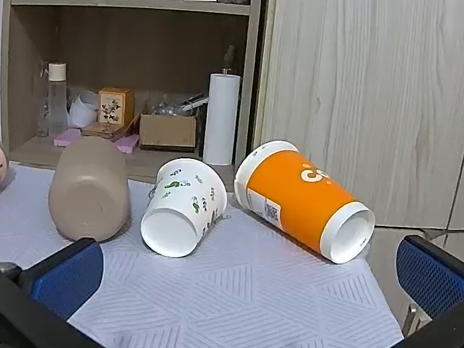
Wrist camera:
is a 36 mm opening between the fingers too small for the orange paper cup? Yes or no?
yes
Hey, how would you shift the white patterned cloth at pixel 251,301 so it ends up where the orange paper cup at pixel 278,184 is? Use the camera's left/right, up/down and forward/back.
right 27 mm, up 81 mm and forward 107 mm
To place the tan cylinder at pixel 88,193 at the horizontal centre of the image, should we move it left or right?
right
Vertically in the frame, which direction is the tan cylinder from the white patterned cloth at pixel 251,301: down or up?
up
